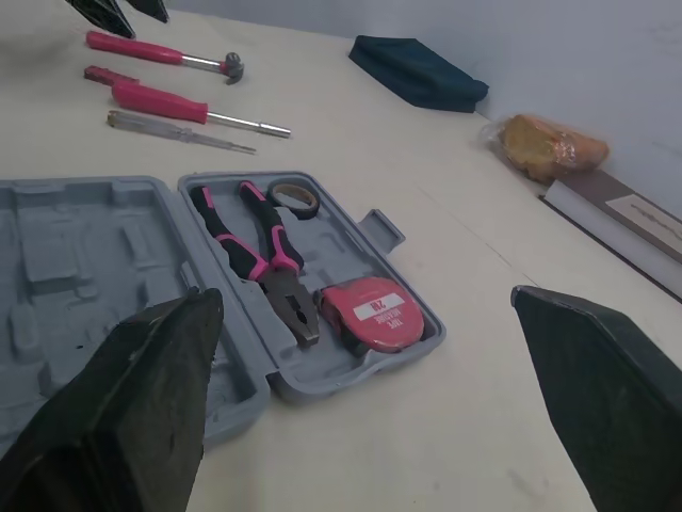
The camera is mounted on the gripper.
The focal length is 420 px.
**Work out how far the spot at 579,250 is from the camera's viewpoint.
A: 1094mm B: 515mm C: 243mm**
B

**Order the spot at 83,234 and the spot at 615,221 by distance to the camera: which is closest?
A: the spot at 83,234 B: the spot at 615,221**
A

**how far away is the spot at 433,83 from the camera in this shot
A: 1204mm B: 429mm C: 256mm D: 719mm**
D

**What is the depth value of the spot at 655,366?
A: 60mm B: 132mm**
A

